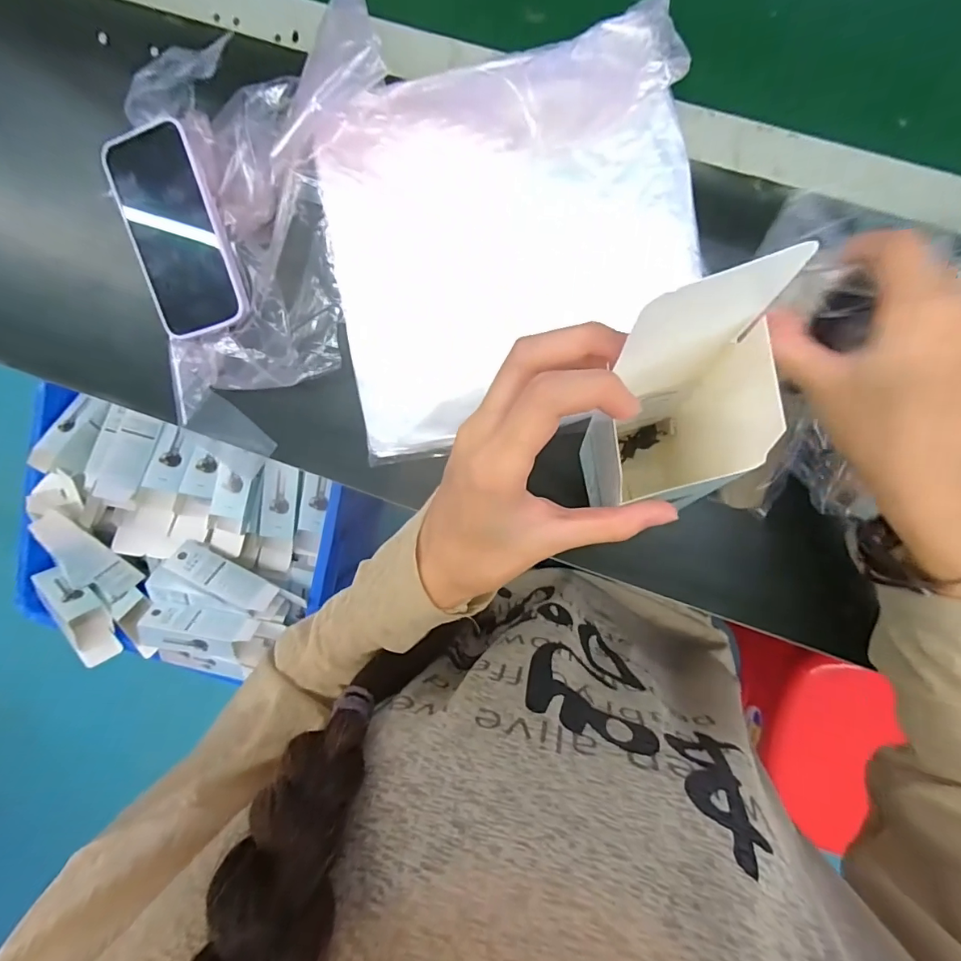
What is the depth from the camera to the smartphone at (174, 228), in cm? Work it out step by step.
Edge pixels: (138, 127), (216, 331)
True size across the line of sight ~ 16.9 cm
Size in the image = sqrt((216 - 138)**2 + (331 - 127)**2) = 218 px
Focal length ~ 480 px
Distance = focal length * true size / size in the image = 480 * 16.9 / 218 = 37.2 cm
